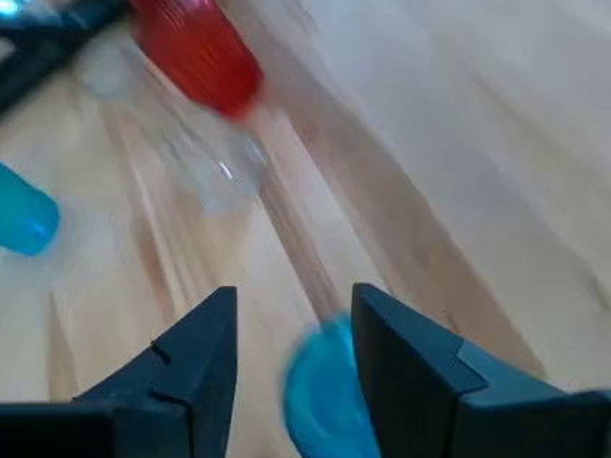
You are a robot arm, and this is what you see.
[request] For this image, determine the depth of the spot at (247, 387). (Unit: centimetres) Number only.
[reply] 28.1
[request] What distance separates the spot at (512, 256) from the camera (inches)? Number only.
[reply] 10.2
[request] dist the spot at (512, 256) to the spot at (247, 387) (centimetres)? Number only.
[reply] 16.5
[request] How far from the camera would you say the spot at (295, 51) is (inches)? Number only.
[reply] 14.4
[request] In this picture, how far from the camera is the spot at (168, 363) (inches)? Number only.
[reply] 2.6
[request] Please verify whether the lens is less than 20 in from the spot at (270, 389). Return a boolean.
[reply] true
